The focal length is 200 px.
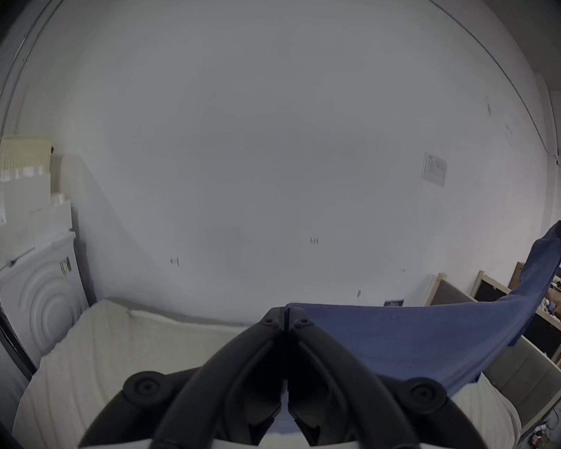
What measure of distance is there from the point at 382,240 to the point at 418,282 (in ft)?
1.619

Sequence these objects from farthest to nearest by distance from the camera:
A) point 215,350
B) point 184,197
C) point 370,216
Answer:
point 370,216
point 184,197
point 215,350

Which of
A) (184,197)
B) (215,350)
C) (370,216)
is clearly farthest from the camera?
(370,216)

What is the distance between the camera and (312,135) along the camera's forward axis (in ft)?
2.591

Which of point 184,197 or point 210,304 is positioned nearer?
point 184,197

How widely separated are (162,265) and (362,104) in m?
1.231

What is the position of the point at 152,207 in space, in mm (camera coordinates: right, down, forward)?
(-586, -81, 787)

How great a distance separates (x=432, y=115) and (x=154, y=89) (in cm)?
146.9

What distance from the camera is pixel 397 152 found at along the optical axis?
84.3 centimetres

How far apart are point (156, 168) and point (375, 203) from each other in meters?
1.035

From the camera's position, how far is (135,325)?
2.158 feet

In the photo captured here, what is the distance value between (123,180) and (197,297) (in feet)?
2.246

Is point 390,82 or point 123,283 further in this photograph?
point 123,283

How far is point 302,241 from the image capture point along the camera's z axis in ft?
2.942

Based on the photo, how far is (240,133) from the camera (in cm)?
75.9

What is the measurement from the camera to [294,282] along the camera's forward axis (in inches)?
37.06

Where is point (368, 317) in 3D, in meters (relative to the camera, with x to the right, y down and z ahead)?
(0.074, 0.078, 0.144)

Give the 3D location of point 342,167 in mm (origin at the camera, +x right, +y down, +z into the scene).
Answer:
(275, -255, 836)

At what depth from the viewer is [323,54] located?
2.268 feet

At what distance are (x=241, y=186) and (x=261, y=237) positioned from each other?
0.795 feet

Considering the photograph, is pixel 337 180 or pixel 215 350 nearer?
pixel 215 350

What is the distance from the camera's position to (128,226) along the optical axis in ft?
2.598

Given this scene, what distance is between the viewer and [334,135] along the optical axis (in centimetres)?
79.7
